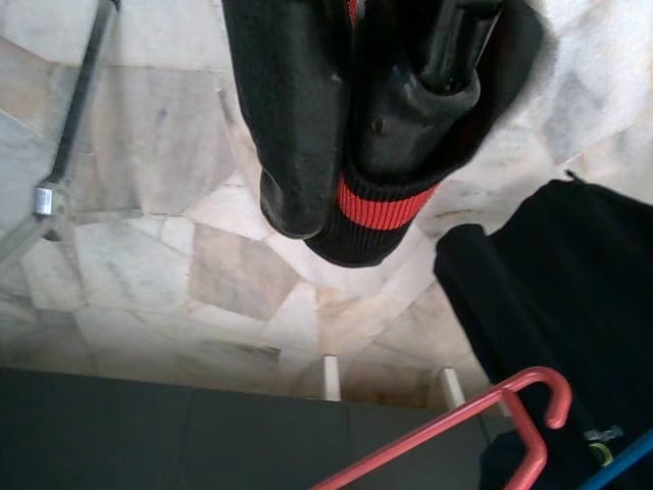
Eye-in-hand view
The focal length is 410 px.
hey which is further back, the point at x=139, y=43 or the point at x=183, y=291
[1] the point at x=183, y=291 [2] the point at x=139, y=43
Answer: [1]
hey which is further back, the point at x=588, y=146 or the point at x=158, y=315
[1] the point at x=158, y=315 [2] the point at x=588, y=146
Answer: [1]
hey which is further back, the point at x=605, y=58 or the point at x=322, y=309
[1] the point at x=605, y=58 [2] the point at x=322, y=309
Answer: [2]
